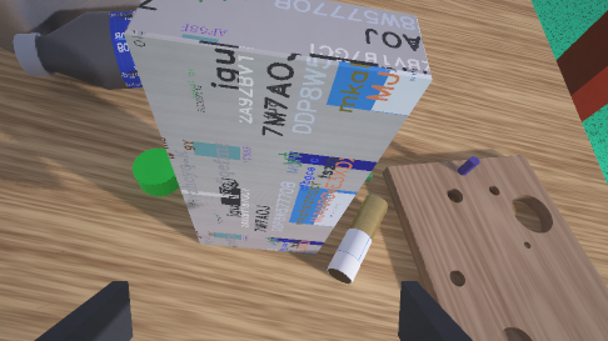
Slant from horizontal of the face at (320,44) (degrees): 0°
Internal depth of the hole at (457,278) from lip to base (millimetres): 6 mm
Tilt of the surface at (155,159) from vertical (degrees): 90°
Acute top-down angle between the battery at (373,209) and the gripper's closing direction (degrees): 59°
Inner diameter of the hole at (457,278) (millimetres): 11 mm
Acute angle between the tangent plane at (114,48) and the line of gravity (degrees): 43°
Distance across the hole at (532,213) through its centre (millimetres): 34 mm
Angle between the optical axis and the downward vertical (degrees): 33°
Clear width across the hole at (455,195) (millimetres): 13 mm
